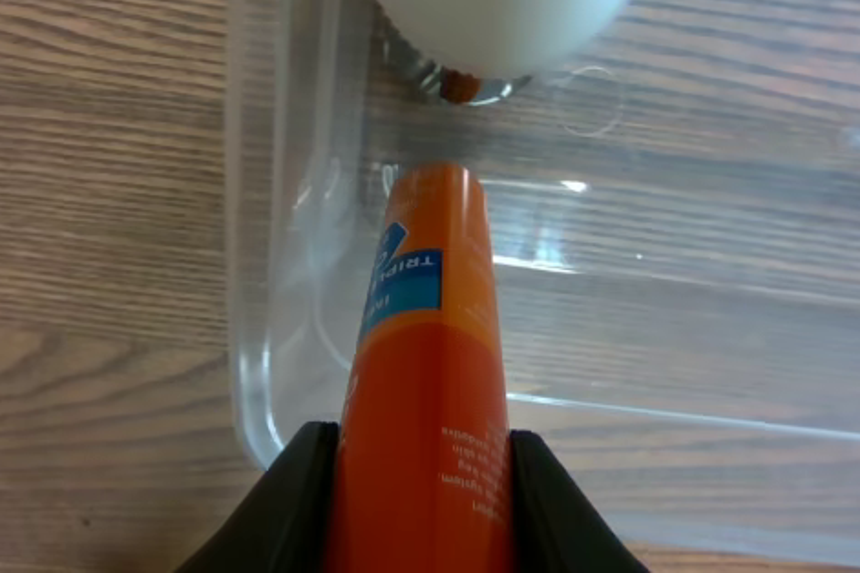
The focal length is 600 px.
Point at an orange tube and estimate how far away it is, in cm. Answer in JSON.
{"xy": [420, 479], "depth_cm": 7.3}
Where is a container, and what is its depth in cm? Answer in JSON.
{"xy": [736, 168], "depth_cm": 18.4}
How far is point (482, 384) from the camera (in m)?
0.090
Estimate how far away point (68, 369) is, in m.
0.218
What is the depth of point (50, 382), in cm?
22.0
